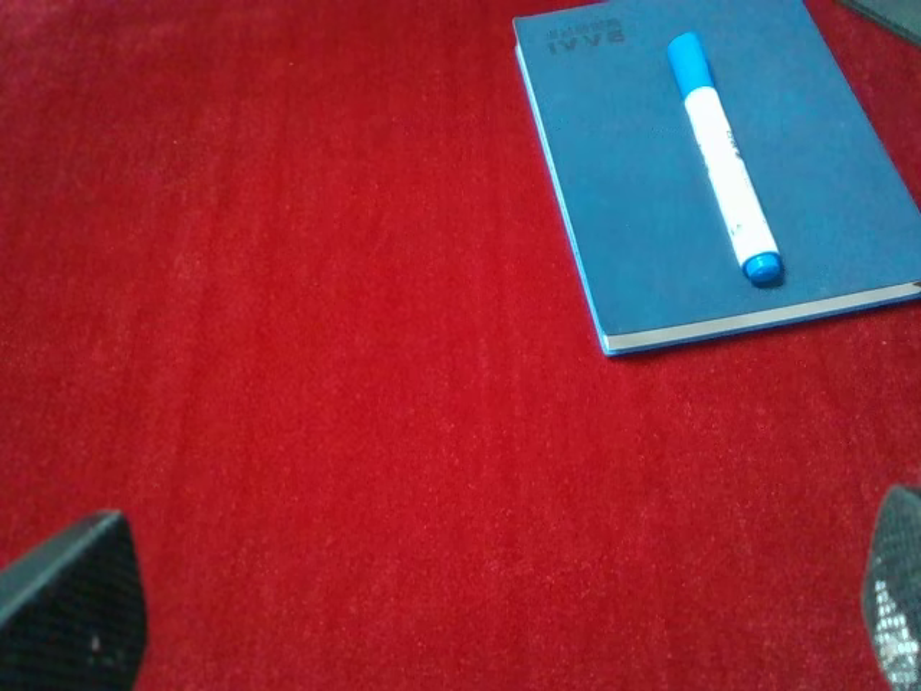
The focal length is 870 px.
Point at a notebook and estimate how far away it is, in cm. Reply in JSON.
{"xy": [806, 187], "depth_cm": 40.5}
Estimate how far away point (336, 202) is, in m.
0.44
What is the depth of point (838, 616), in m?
0.10
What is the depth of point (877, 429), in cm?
36.2
